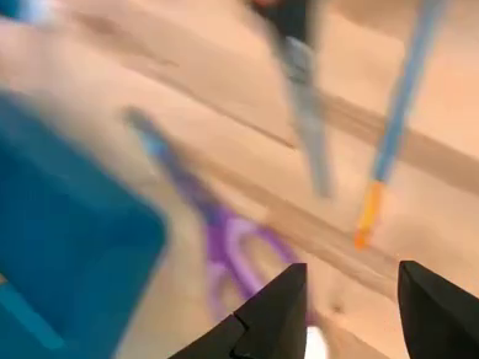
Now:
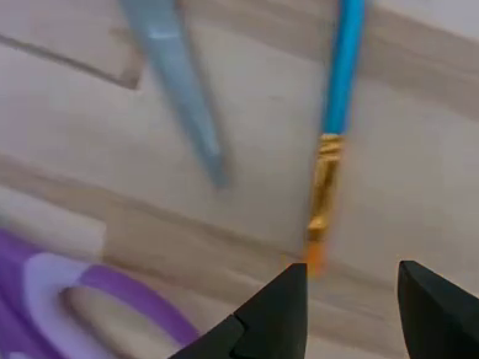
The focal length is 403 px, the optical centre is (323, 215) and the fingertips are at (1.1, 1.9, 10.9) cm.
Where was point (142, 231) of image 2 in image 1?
[284, 214]
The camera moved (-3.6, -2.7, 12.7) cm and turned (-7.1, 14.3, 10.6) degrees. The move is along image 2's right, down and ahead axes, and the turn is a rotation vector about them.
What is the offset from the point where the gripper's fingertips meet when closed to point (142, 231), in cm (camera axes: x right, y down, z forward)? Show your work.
In image 1: (284, 214)
Lens distortion: small
With the camera's turn undone = (284, 214) rotated by (7.1, -14.3, -10.6) degrees = (173, 180)
Shift in y = 180 - 231 = -51 px
Pixels from centre = 180 - 215 = -35 px
Depth = (focal length * move down - pixels from centre * move ahead) / shift = (403 * (-2.7) - (-35) * 12.7) / (-51) = (-1088.1 - (-444.5)) / (-51) = -643.6 / (-51) = 12.6 cm
Right of the camera = (x - centre x) * depth / focal length = (142 - 323) * 12.6 / 403 = -5.7 cm
Down from the camera = (y - centre y) * depth / focal length = (231 - 215) * 12.6 / 403 = 0.5 cm
Offset = (right, down, depth) - fingertips = (-5.7, 0.5, 12.6) - (1.1, 1.9, 10.9) = (-6.8, -1.4, 1.7) cm
Between the fingers? no
